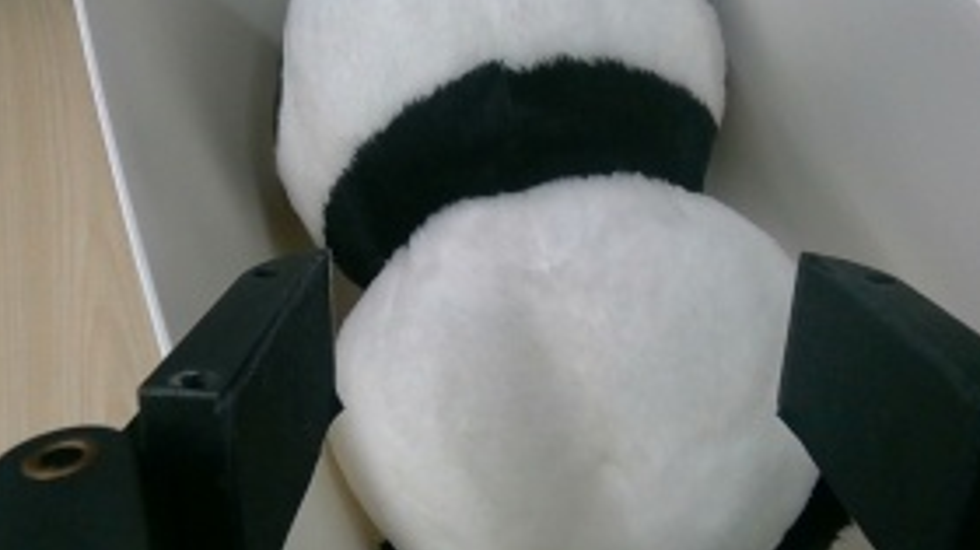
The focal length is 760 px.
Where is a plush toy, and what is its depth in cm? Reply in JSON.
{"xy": [582, 474], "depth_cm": 16.9}
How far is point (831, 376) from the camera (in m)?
0.091
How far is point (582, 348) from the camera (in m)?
0.170
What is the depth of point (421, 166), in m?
0.200
